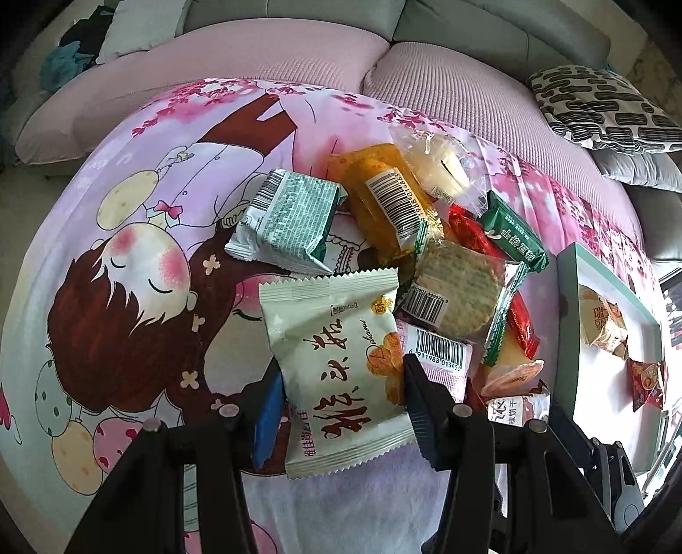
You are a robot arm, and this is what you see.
i need the depth for the point at 225,284
[centimetres] 16.0 centimetres
Looking at this photo, what's the depth of the point at 363,120? [centimetres] 24.6 centimetres
Find the depth of the point at 359,103. [centimetres] 26.8 centimetres
The point at 446,117 or the point at 386,173, which one's closer? the point at 386,173
Has the point at 141,242 got more than 10 centimetres of space between it and the camera? Reply YES or NO. YES
